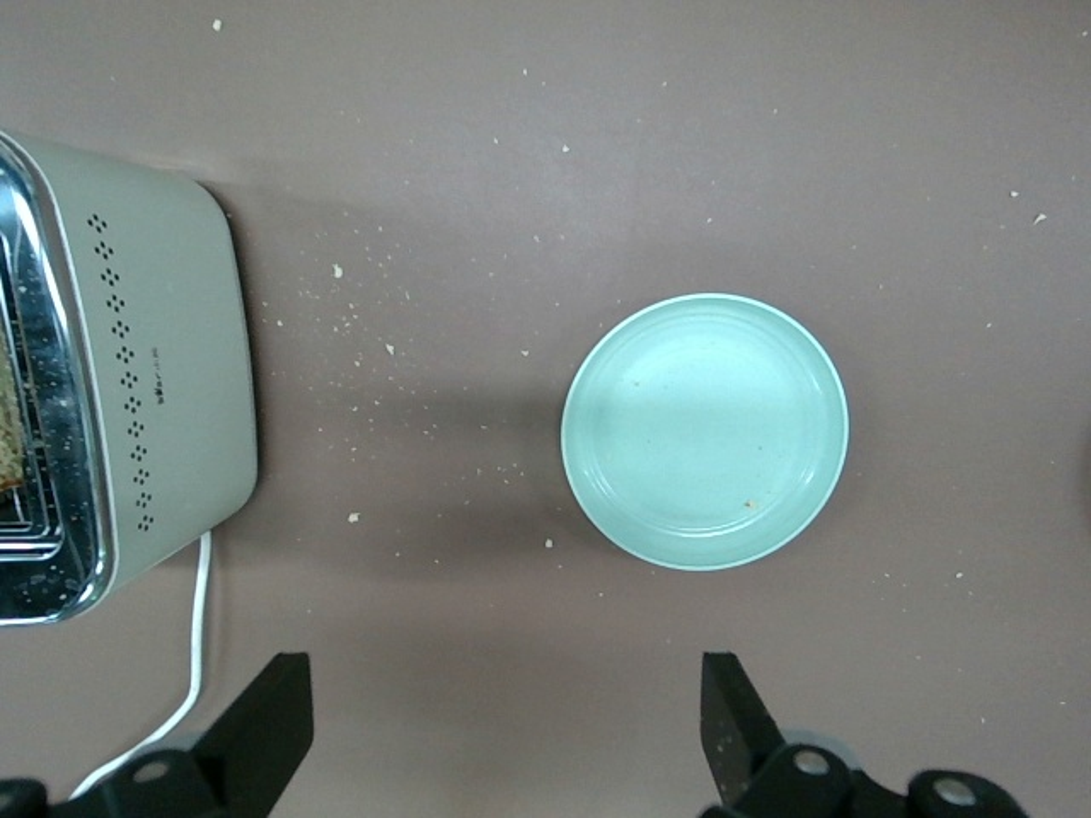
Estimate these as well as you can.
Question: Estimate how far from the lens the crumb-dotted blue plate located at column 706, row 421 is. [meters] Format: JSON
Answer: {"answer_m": 0.480}

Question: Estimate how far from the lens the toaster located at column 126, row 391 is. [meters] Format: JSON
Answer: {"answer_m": 0.341}

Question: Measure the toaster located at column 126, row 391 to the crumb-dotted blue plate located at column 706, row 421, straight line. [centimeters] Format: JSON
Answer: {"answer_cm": 36.2}

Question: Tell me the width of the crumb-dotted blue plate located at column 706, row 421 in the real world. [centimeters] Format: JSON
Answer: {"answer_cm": 20.1}

